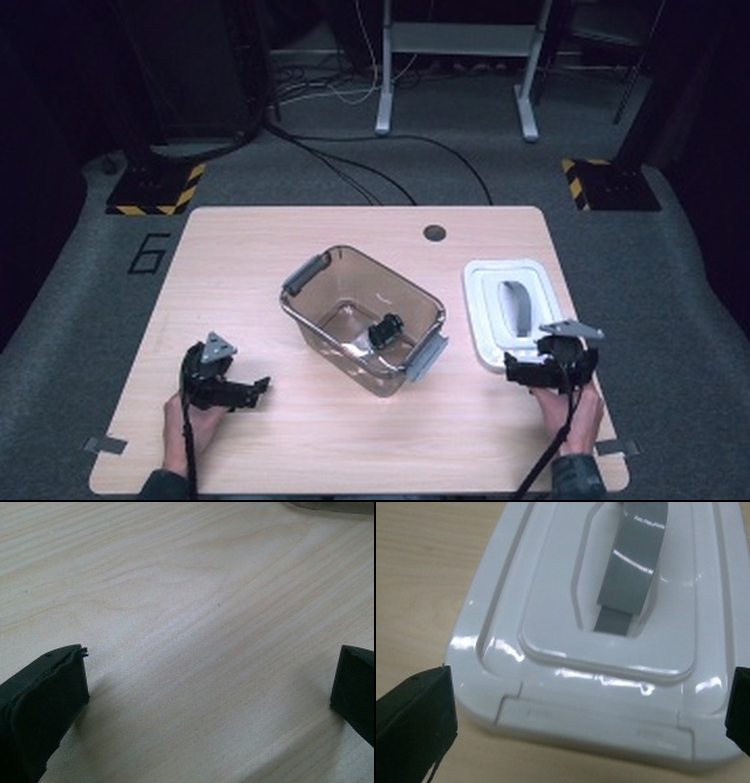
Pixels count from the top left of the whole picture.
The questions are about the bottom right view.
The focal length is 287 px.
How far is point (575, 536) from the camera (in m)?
0.197
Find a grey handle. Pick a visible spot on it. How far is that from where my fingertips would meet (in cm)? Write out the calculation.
Where the fingertips would meet: at (587, 672), depth ~ 11.2 cm
Grey handle: at (633, 560), depth ~ 14.7 cm
Forward = object depth - fingertip depth = 14.7 - 11.2 = 3.5 cm
Right of the fingertips ~ 2.6 cm
Down from the fingertips ~ -5.5 cm
Straight-line distance = sqrt(forward**2 + right**2 + down**2) = sqrt(3.5**2 + 2.6**2 + (-5.5)**2) = 7.0 cm
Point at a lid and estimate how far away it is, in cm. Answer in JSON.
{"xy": [616, 642], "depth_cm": 15.6}
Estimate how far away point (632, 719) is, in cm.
13.9
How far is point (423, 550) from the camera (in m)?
0.200
